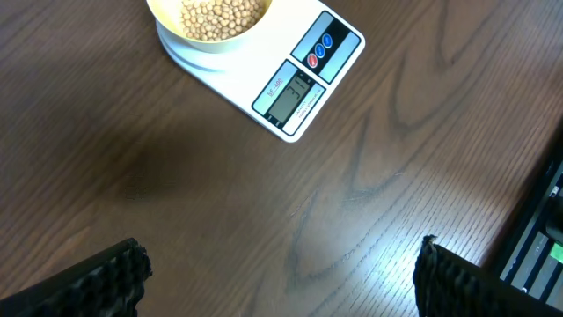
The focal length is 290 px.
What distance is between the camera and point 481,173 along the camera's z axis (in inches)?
12.88

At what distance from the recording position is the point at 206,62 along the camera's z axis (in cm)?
29.4

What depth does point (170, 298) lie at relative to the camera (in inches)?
11.74

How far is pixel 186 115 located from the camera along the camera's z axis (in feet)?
1.060

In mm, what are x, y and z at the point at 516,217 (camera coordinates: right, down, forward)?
(265, 66, 322)

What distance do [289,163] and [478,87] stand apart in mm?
245

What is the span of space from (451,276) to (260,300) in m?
0.260

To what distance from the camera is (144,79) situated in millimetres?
326

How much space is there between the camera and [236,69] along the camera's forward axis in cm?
30.7

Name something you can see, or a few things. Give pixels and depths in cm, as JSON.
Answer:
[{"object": "scale", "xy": [290, 65], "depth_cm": 31.3}]

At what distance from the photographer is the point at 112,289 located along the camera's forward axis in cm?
8.0

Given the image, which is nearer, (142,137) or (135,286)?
(135,286)

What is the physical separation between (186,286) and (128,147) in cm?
16.4

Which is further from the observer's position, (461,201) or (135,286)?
(461,201)

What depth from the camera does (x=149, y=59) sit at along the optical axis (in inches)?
12.97

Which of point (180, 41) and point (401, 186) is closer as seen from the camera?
point (180, 41)

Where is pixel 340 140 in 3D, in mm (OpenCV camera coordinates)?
(65, -21, 326)

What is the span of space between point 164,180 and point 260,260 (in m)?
0.137
